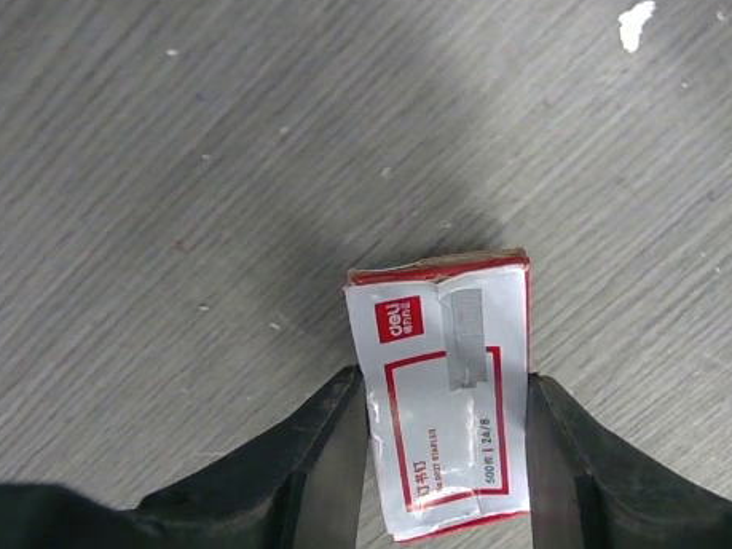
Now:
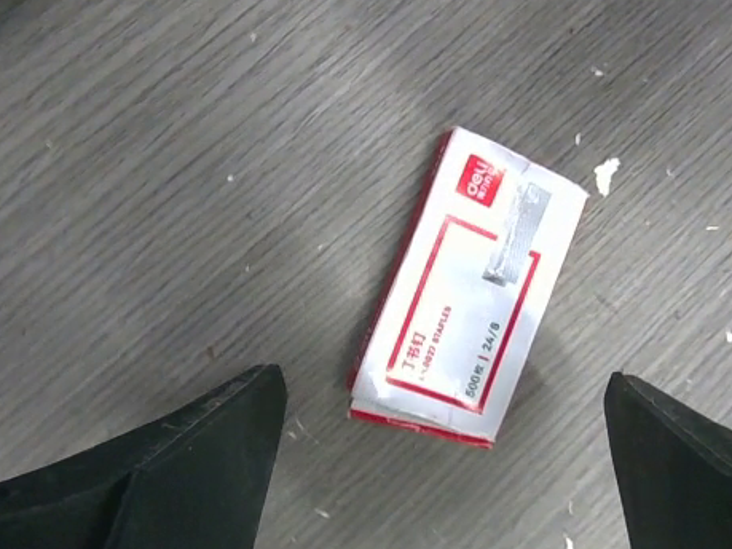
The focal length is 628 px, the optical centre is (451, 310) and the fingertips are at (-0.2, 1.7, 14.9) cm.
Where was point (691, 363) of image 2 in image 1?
[722, 250]
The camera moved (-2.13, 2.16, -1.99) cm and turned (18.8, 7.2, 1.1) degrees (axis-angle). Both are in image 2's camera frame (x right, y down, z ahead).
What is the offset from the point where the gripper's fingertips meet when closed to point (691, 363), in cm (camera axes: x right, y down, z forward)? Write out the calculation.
Same point in image 1: (722, 250)
Lens distortion: small
Without the rotation = (722, 250) rotated by (-18.8, -7.2, -1.1) degrees = (638, 453)
Disparity in y = 453 - 363 = 90 px
Pixels from centre = 453 - 310 = 143 px
Depth = (focal length * move down - pixels from centre * move ahead) / disparity = (628 * 2.16 - 143 * (-1.99)) / 90 = (1356.48 - (-284.57)) / 90 = 1641.05 / 90 = 18.2 cm
Right of the camera = (x - centre x) * depth / focal length = (691 - 451) * 18.2 / 628 = 7.0 cm
Down from the camera = (y - centre y) * depth / focal length = (363 - 310) * 18.2 / 628 = 1.5 cm
From the fingertips = (right, down, depth) - fingertips = (7.0, 1.5, 18.2) - (-0.2, 1.7, 14.9) = (7.2, -0.2, 3.3) cm
Would closing now pinch that exact spot? no
